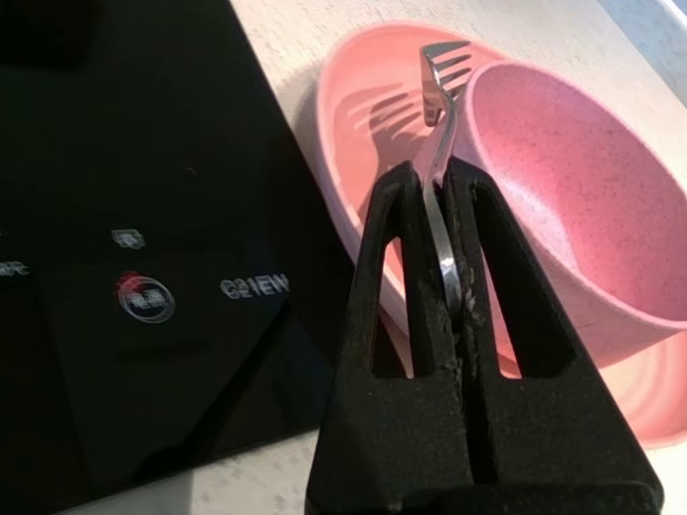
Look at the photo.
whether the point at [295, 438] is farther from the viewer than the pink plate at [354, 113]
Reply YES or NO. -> NO.
